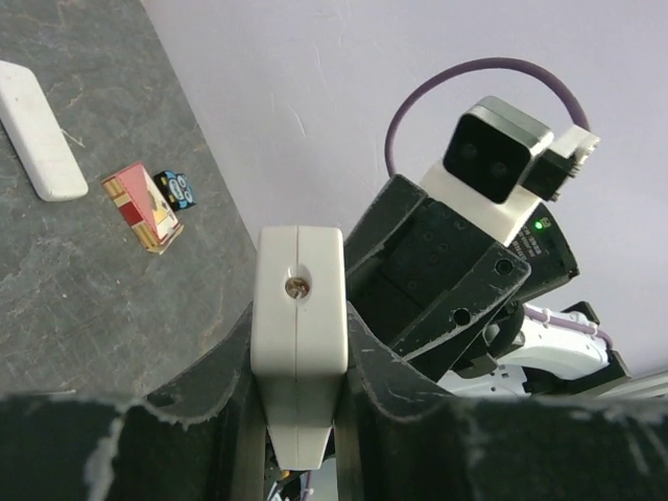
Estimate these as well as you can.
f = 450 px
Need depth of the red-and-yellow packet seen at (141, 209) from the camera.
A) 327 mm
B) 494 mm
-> B) 494 mm
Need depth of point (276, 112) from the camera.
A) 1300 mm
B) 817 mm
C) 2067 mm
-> B) 817 mm
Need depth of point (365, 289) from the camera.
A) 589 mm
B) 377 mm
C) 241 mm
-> C) 241 mm
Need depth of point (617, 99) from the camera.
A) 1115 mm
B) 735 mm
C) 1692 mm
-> B) 735 mm
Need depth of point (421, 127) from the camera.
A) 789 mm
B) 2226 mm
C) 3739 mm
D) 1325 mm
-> A) 789 mm
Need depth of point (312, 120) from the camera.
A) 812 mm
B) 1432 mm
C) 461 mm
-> A) 812 mm
